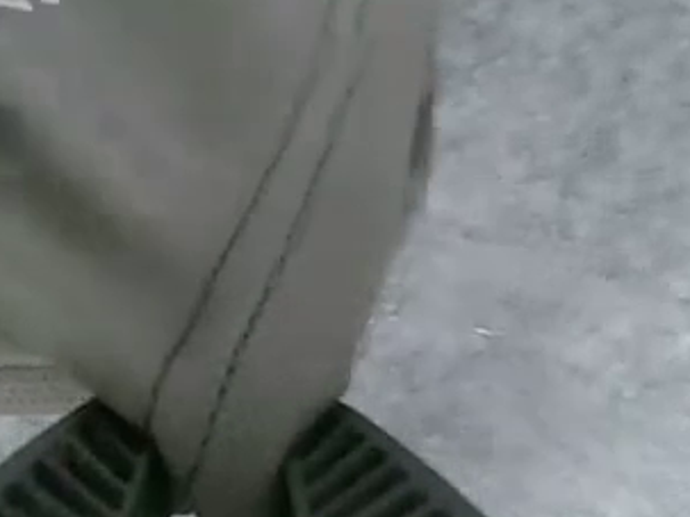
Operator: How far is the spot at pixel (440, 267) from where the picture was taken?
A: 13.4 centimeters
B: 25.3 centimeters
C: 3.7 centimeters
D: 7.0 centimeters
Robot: B
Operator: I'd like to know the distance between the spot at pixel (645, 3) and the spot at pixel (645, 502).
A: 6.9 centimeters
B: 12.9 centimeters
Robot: B
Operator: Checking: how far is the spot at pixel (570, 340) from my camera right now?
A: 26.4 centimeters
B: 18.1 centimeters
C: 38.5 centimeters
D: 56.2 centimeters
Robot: A
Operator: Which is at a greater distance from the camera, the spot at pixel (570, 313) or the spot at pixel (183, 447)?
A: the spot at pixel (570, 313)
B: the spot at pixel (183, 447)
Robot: A
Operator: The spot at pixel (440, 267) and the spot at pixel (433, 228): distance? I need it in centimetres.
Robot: 1.0 centimeters
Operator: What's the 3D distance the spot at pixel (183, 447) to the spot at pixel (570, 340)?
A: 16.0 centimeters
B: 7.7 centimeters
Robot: A
